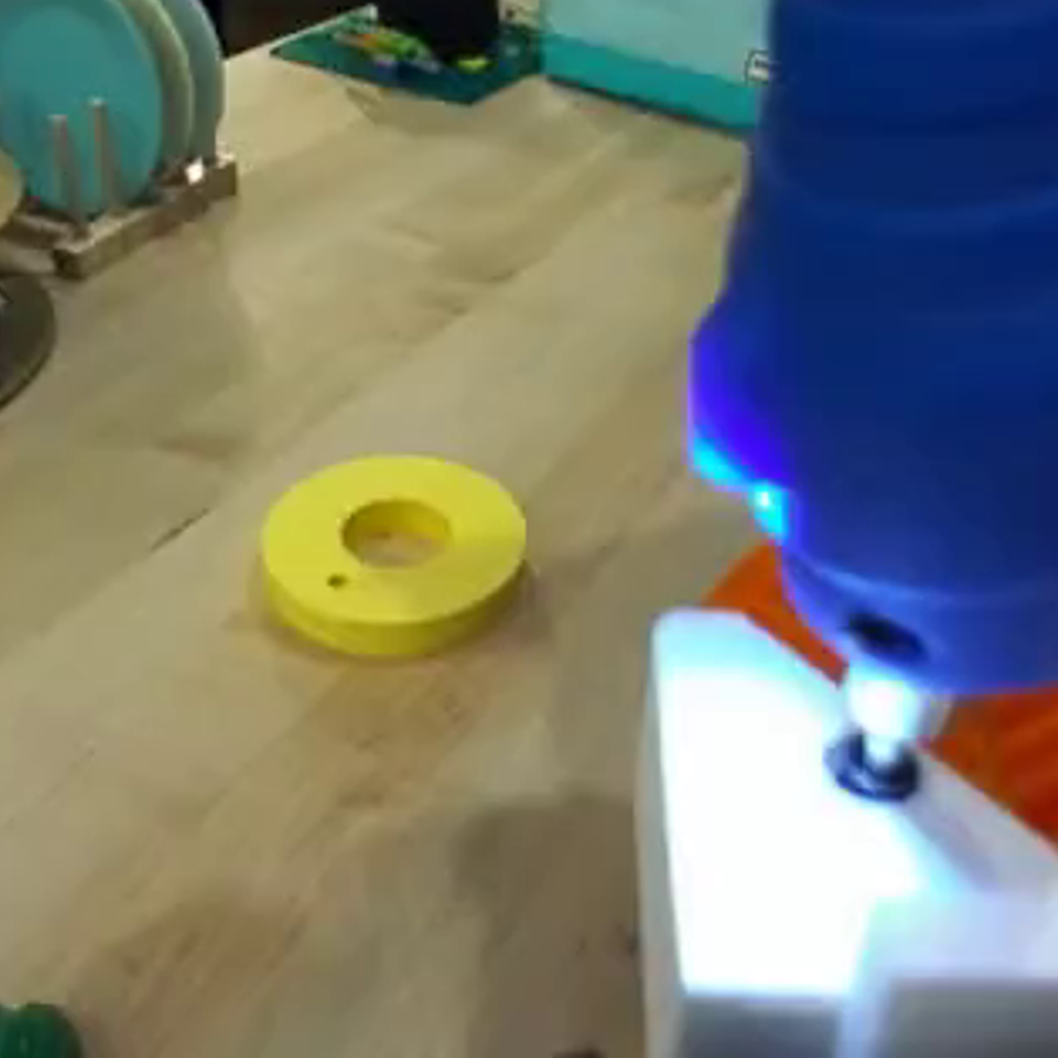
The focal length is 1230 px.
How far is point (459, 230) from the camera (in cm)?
64.3
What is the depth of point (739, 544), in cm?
44.7
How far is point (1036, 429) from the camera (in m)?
0.097
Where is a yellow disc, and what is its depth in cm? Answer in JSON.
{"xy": [392, 534], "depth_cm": 43.2}
